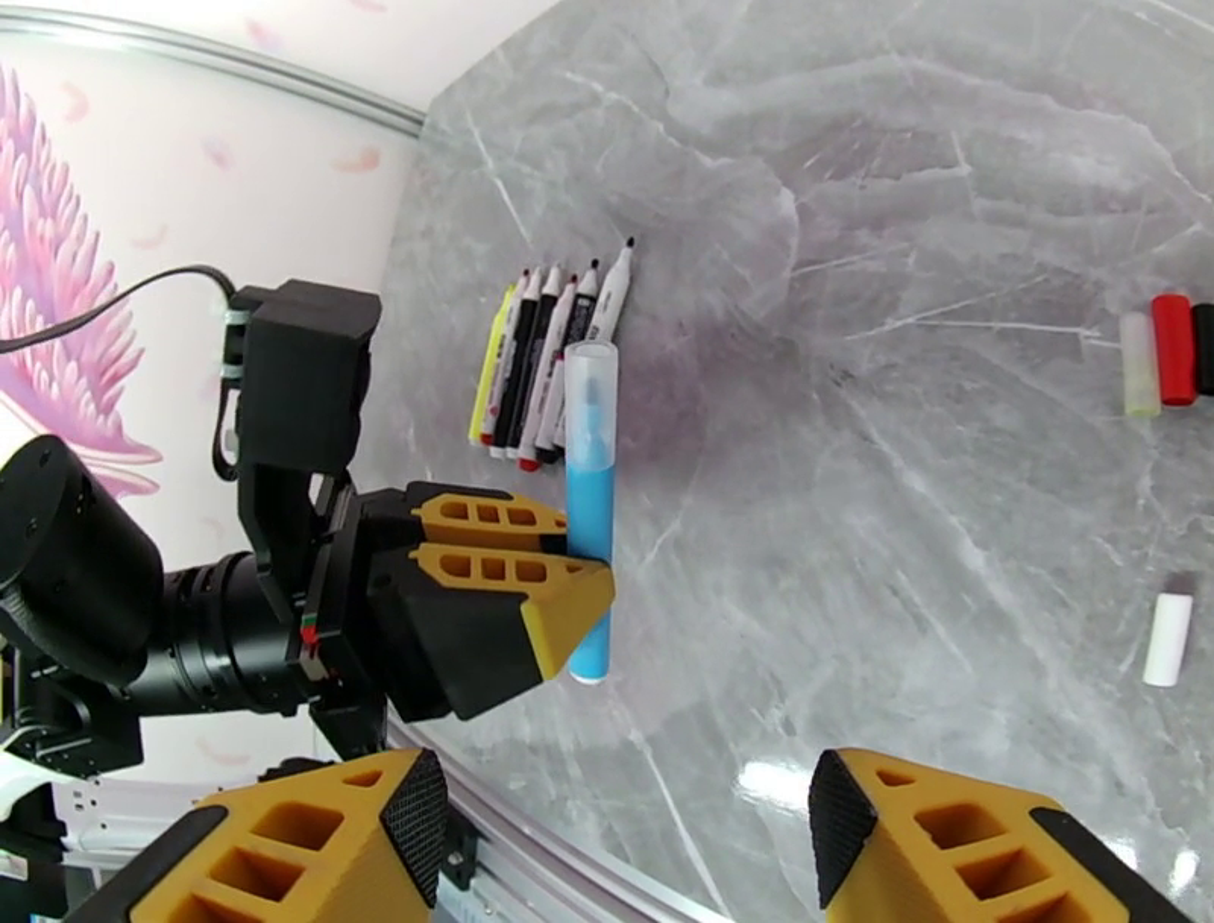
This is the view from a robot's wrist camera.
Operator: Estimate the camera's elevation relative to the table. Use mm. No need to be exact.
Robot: roughly 252 millimeters
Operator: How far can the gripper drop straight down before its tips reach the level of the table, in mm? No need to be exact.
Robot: roughly 182 millimeters
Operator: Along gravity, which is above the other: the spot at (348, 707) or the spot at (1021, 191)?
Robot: the spot at (348, 707)
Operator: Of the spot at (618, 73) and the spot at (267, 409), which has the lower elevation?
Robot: the spot at (618, 73)
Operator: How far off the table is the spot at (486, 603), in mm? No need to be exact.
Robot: roughly 152 millimeters
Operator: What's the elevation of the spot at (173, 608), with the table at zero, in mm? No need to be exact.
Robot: roughly 236 millimeters
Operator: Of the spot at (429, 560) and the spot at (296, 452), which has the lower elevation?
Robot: the spot at (429, 560)
